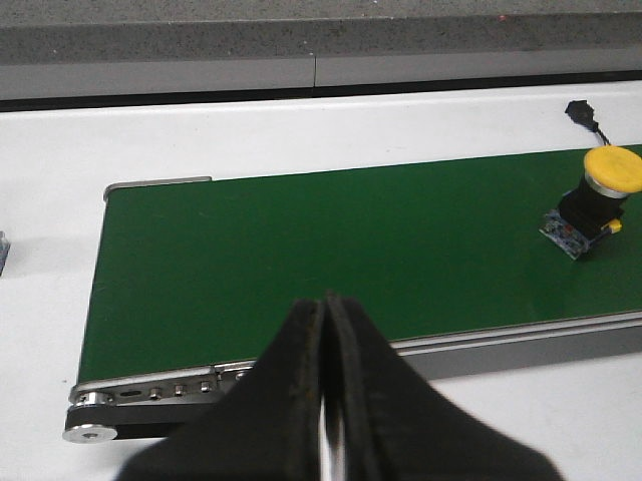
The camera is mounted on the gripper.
<question>Looking at this photo, what's the depth of point column 542, row 229? Tell me briefly.</question>
<answer>358 mm.</answer>
<question>depth from camera for point column 147, row 430
Tell me briefly.</question>
<answer>Roughly 281 mm.</answer>
<question>Which is farther out, point column 596, row 285 or point column 520, row 190? Tell me briefly.</question>
<answer>Looks like point column 520, row 190.</answer>
<question>How far into the scene is point column 22, row 281, counting from the camera? Tell me briefly.</question>
<answer>It's roughly 399 mm from the lens.</answer>
<question>Where along the depth axis is point column 292, row 390, counting from the camera? Tell me briefly.</question>
<answer>Depth: 75 mm.</answer>
